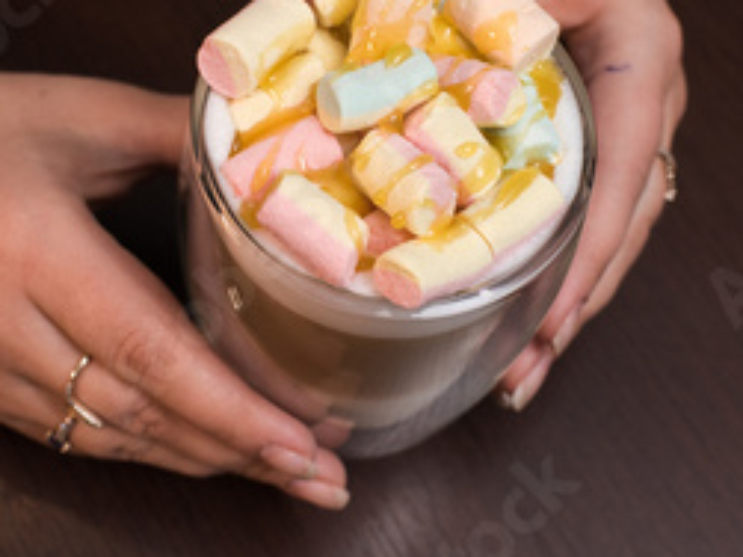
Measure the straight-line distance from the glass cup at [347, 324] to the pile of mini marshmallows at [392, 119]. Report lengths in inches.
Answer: 1.9
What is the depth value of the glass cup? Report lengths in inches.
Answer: 18.5
